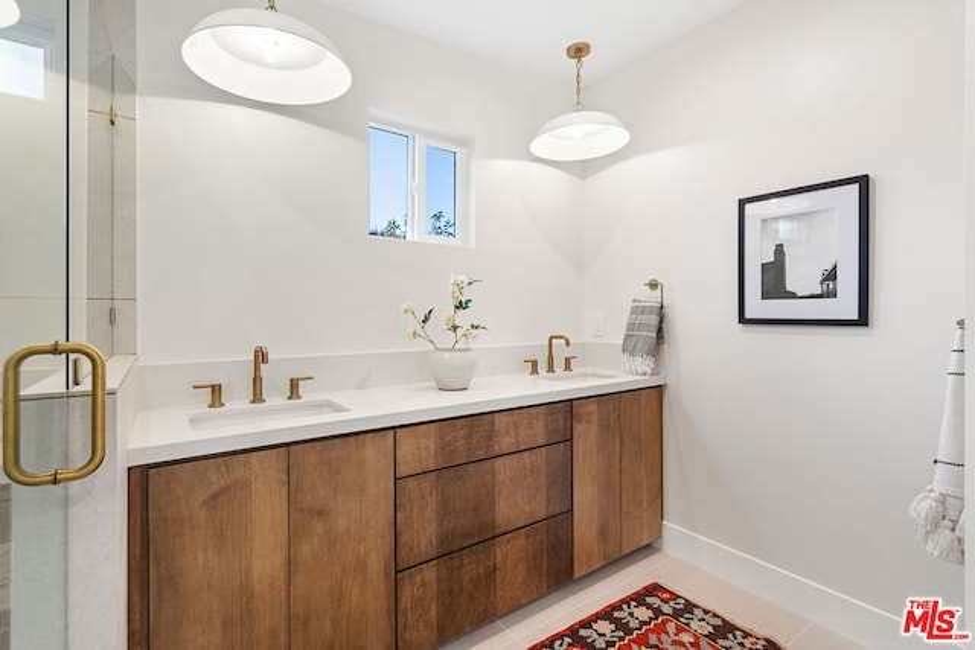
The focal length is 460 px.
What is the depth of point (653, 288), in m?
2.418
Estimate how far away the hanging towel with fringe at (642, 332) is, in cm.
239.3
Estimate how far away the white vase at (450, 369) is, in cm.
200.8
